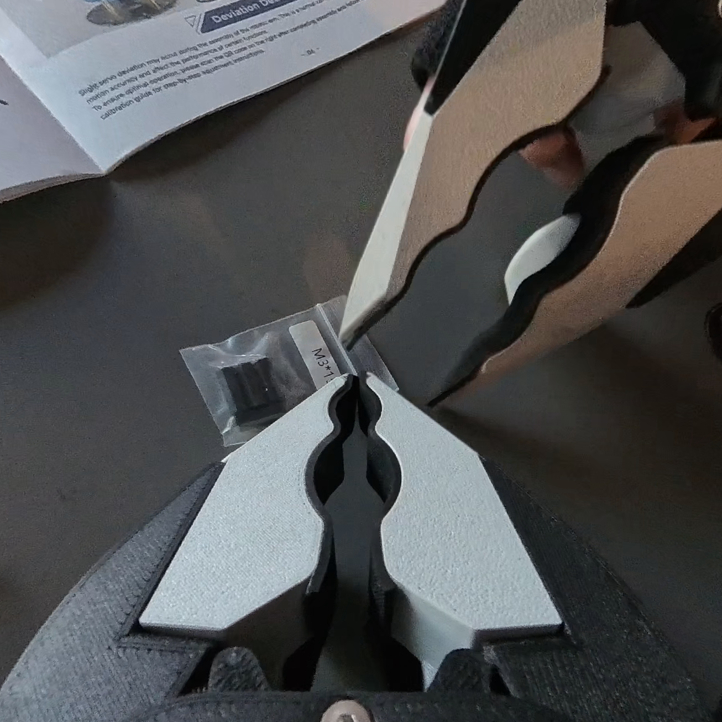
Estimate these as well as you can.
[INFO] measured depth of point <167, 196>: 17.3 centimetres.
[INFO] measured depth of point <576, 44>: 11.2 centimetres.
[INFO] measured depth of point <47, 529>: 12.1 centimetres.
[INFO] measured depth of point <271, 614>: 6.2 centimetres.
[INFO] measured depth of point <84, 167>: 16.8 centimetres.
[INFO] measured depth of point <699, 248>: 12.6 centimetres.
